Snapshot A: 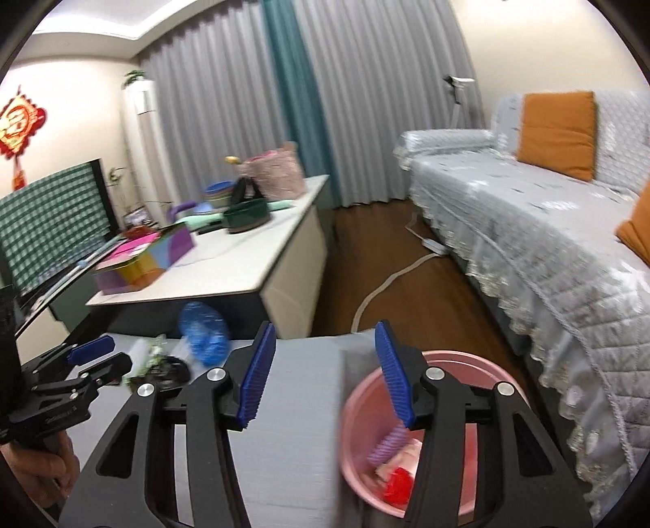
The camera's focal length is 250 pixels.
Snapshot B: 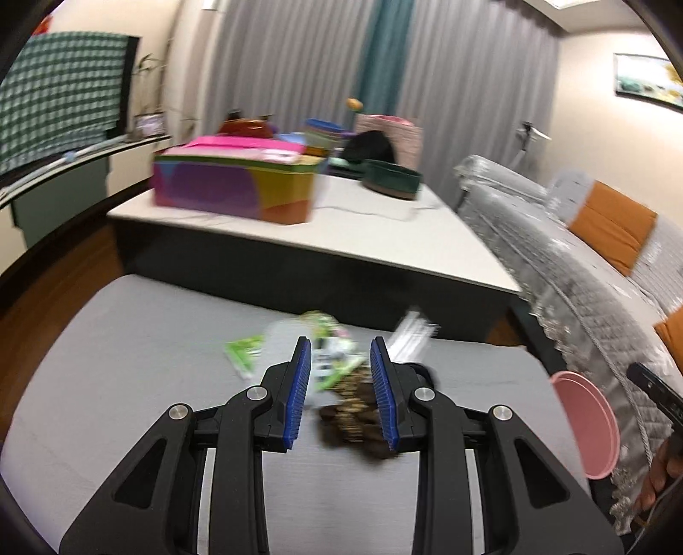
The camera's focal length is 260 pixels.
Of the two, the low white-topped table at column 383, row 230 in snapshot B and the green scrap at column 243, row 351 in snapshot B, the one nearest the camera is the green scrap.
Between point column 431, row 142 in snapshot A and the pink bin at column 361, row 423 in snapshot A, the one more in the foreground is the pink bin at column 361, row 423 in snapshot A.
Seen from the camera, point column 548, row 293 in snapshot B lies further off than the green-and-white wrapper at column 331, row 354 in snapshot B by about 0.45 m.
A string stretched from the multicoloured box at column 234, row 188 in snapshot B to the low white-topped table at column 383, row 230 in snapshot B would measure 0.20 m.
